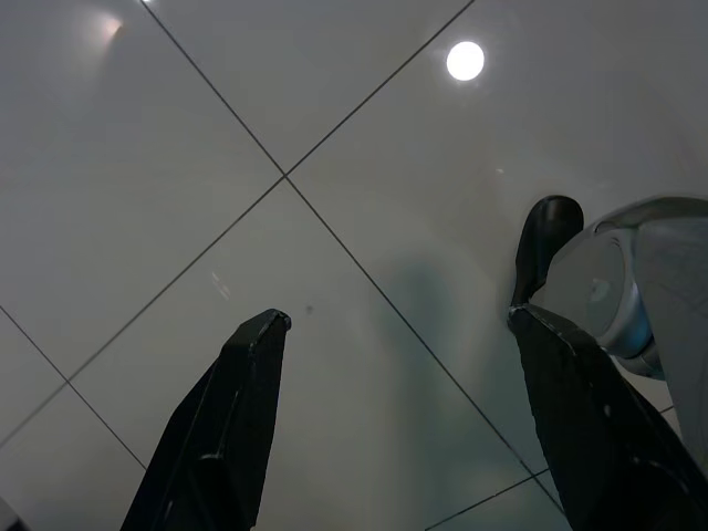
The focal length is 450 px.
Roughly how far is the spot at pixel (509, 102) from the spot at pixel (179, 489) in the actual scene?

56.4 cm.

How far away does the spot at pixel (514, 284) sit from the point where this was shot?

58.5 cm.

Is the spot at pixel (82, 415) nearer the camera than the spot at pixel (300, 169) is?

No.

Quick one: depth of the spot at pixel (509, 102)?

53.7 cm.

What's the distance to the spot at pixel (446, 343) from the camera position?

61.6 cm.

